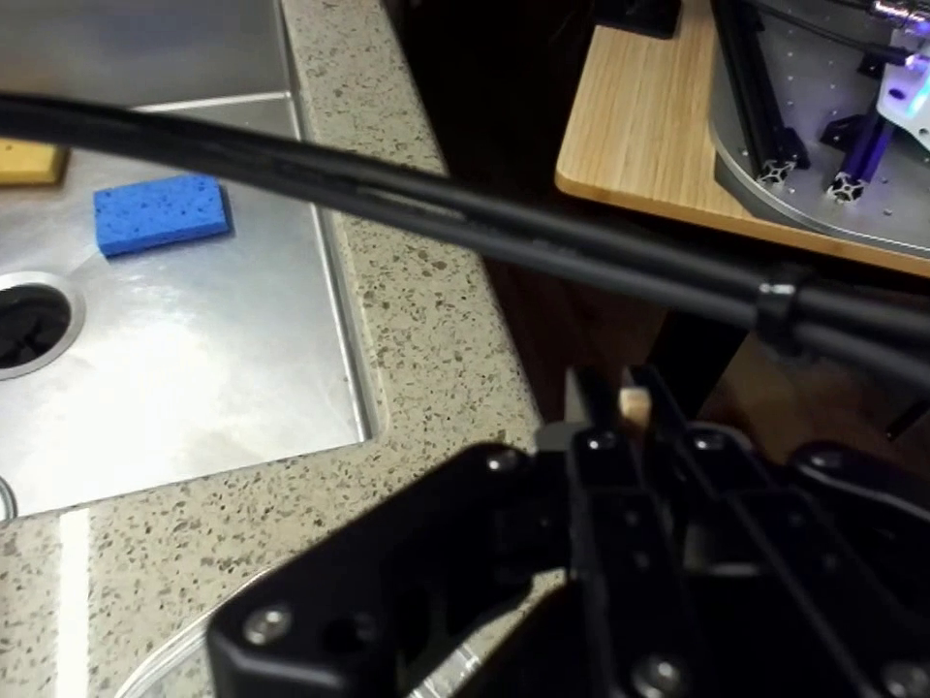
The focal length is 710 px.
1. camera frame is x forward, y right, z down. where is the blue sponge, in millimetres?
(658, -305, -129)
